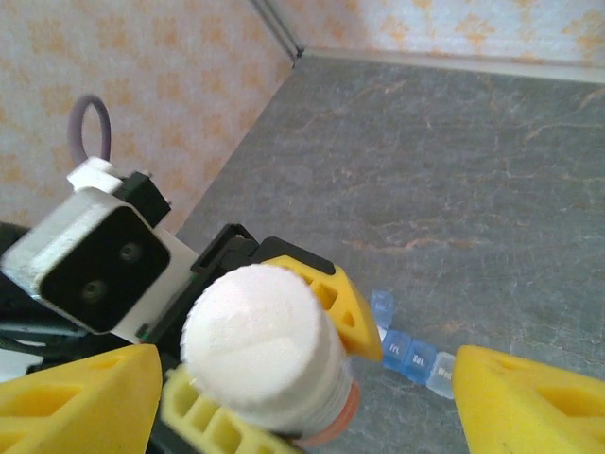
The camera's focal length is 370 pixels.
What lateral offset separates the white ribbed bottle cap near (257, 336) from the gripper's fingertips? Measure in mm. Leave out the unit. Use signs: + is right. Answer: -14
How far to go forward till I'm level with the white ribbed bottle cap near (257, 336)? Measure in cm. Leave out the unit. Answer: 0.9
